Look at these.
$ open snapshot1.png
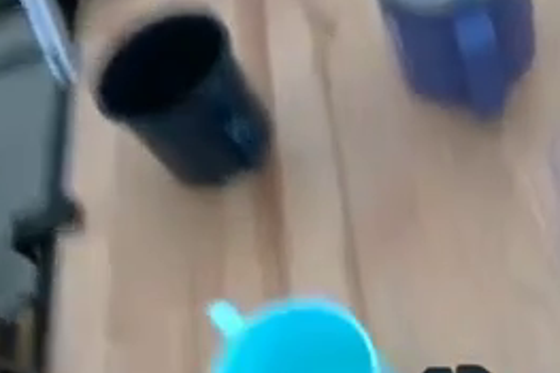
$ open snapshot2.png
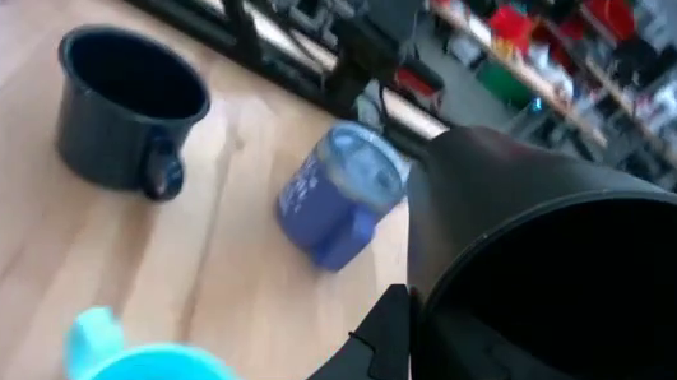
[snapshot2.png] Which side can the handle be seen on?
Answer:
left
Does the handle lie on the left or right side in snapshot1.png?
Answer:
right
